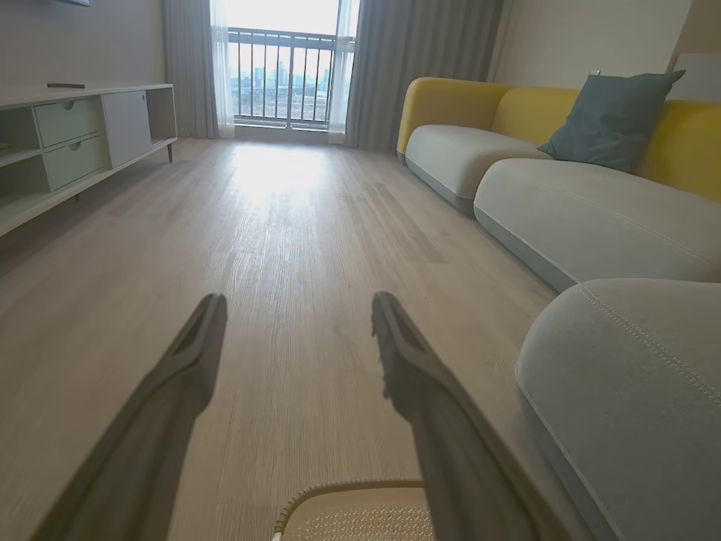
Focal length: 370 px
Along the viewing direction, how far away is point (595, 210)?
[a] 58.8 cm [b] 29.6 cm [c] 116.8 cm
[c] 116.8 cm
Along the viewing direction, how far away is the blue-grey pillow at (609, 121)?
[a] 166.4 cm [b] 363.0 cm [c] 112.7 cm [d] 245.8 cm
[a] 166.4 cm
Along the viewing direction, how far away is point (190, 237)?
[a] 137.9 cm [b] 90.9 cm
[a] 137.9 cm
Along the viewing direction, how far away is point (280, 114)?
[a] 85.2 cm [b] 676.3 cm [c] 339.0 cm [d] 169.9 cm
[c] 339.0 cm
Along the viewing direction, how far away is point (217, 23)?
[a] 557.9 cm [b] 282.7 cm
[b] 282.7 cm
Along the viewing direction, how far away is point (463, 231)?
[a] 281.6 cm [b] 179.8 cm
[b] 179.8 cm
